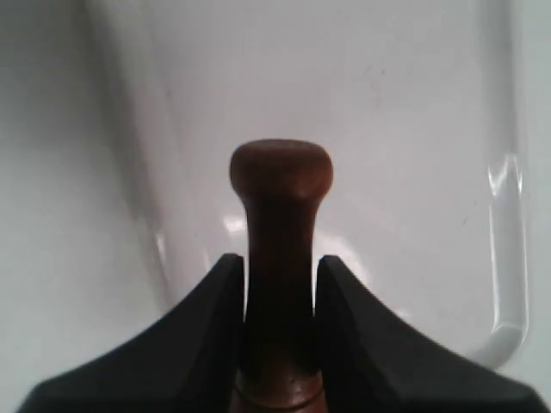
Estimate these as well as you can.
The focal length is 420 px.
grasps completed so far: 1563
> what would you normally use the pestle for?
it's used for crushing and grinding things like spices.
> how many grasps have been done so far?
1563 grasps
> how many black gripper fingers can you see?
there are two black gripper fingers.
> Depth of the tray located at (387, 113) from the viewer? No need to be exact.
9 inches
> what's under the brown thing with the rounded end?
a white tray
